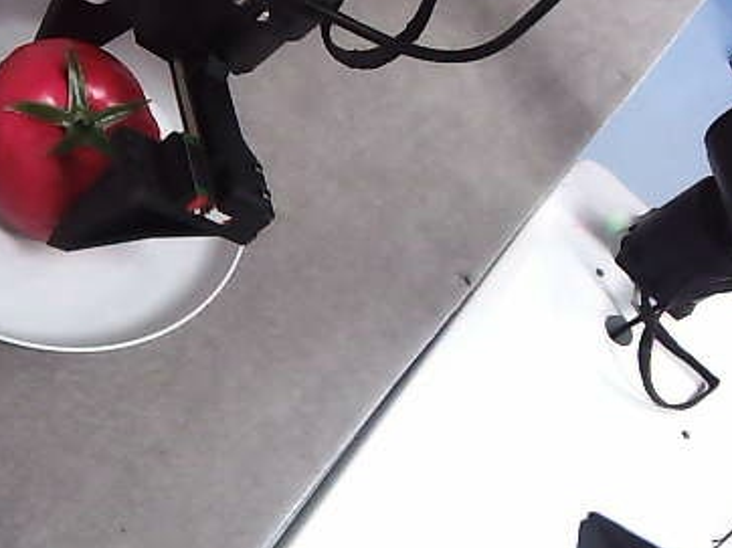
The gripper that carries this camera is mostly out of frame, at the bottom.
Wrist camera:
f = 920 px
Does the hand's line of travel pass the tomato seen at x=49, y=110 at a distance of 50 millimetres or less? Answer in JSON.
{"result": false}

